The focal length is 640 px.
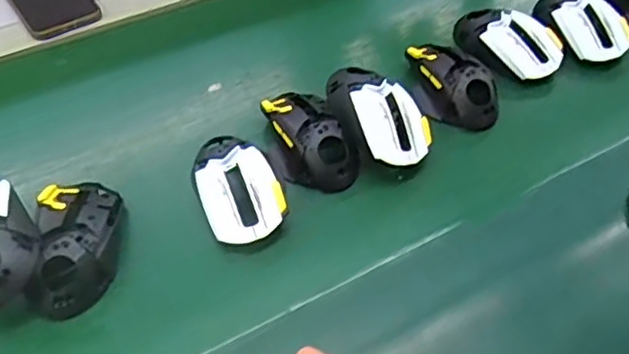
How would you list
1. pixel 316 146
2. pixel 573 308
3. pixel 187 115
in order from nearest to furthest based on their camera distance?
pixel 573 308 < pixel 316 146 < pixel 187 115

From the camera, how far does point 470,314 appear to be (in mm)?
467

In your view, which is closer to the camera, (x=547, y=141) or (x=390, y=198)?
(x=390, y=198)

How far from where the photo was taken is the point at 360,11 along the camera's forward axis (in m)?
1.15

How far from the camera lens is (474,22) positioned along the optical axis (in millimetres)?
676

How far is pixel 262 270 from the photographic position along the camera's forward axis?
1.636 ft

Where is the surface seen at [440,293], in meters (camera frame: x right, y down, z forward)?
(0.095, 0.088, 0.485)

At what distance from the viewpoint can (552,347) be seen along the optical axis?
1.476 feet

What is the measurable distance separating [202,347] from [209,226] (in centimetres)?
9.5

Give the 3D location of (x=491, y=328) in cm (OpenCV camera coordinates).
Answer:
(12.6, 10.8, 45.7)

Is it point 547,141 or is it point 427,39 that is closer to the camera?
point 547,141

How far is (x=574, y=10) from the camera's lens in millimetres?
678

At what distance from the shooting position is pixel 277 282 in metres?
0.50

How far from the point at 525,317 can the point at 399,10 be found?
786 mm

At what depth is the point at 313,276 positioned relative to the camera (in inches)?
19.77

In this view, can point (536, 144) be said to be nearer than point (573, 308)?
No

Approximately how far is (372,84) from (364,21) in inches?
25.26

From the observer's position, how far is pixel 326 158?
21.61 inches

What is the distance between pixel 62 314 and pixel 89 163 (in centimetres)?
15.4

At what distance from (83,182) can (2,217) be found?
0.306 feet

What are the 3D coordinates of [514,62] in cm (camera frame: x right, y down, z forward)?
(19.9, -11.4, 63.9)

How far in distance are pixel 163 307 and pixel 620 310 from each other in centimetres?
33.9

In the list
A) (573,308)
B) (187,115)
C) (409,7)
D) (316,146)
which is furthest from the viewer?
(409,7)
